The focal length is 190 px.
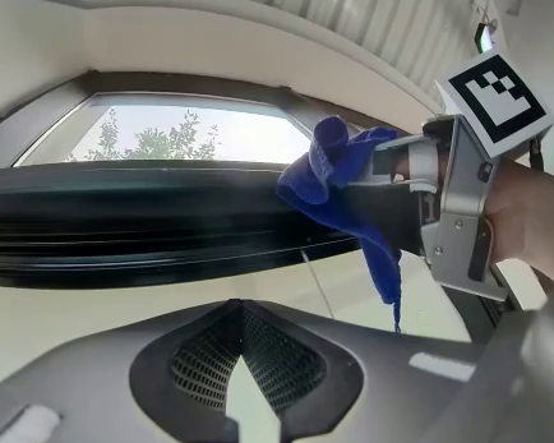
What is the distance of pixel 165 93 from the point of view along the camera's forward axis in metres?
0.650

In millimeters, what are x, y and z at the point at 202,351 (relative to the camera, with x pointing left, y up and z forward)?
(30, -58, 72)

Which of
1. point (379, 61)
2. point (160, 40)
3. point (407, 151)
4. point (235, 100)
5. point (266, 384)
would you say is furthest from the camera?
point (379, 61)

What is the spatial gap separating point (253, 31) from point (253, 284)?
1.019 m

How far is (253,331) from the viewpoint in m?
0.096

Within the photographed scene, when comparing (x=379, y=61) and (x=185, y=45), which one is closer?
(x=185, y=45)

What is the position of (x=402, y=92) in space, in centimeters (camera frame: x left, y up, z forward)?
(-104.2, 98.4, 126.3)

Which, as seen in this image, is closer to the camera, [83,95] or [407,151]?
[407,151]

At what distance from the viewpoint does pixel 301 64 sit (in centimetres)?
85.0

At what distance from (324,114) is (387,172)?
672 millimetres

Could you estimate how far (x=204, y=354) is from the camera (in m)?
0.073

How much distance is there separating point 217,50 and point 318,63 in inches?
21.66

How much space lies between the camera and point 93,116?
49.4 cm

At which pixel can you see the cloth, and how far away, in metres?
[345,183], 0.147 metres

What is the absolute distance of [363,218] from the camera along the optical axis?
0.162 m

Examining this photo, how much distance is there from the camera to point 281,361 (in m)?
0.080

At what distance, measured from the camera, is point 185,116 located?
0.707 m

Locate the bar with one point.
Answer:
[107, 212]

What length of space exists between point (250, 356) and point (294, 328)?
4.2cm
